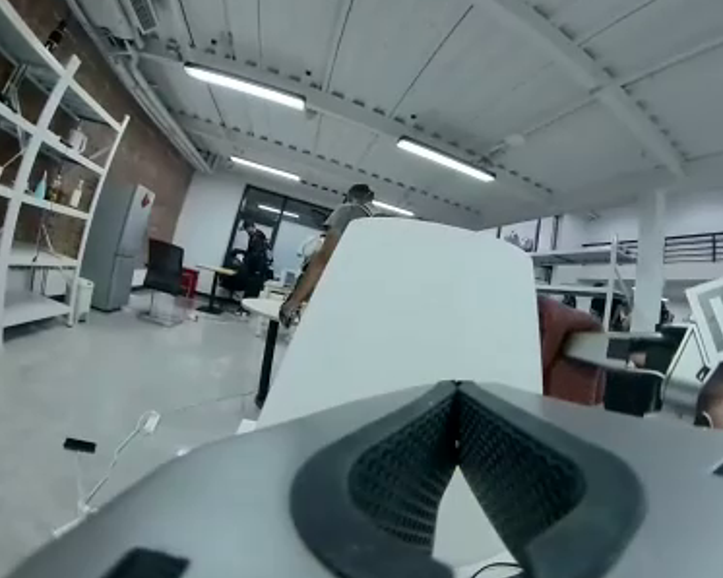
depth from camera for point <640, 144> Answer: 5.7 ft
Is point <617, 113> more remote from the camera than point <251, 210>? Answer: nope
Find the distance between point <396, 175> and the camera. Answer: 15.1 ft
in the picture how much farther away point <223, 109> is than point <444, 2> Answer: 8.1 ft
